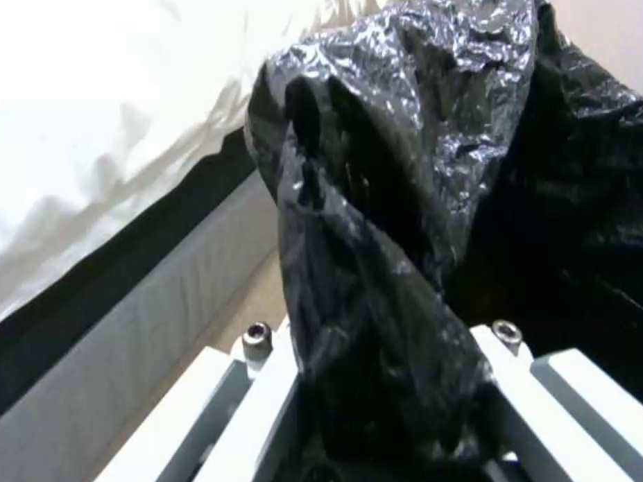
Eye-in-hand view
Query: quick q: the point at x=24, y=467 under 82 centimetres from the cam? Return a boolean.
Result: True
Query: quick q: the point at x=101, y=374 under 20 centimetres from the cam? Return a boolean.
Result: False
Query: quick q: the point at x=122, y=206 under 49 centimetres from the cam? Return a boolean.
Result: True
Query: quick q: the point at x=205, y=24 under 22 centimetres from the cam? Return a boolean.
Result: False
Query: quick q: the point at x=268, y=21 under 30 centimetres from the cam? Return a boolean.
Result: False
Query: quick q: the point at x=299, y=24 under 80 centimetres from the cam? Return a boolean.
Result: True
